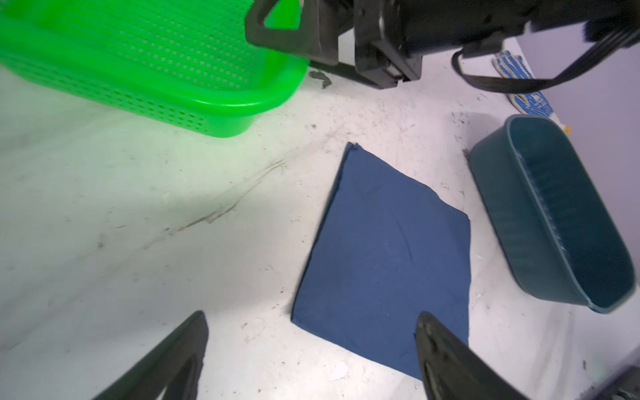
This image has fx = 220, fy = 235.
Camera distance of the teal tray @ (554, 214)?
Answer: The depth is 14.5 in.
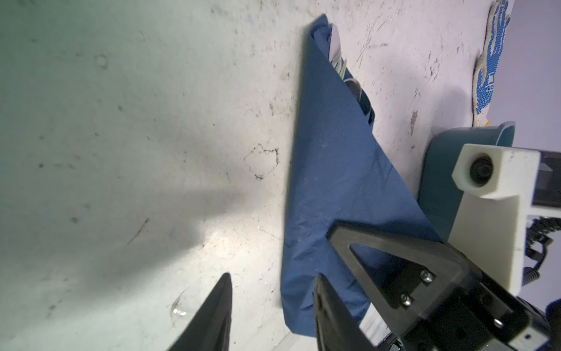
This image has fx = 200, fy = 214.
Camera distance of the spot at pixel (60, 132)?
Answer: The depth is 2.8 in.
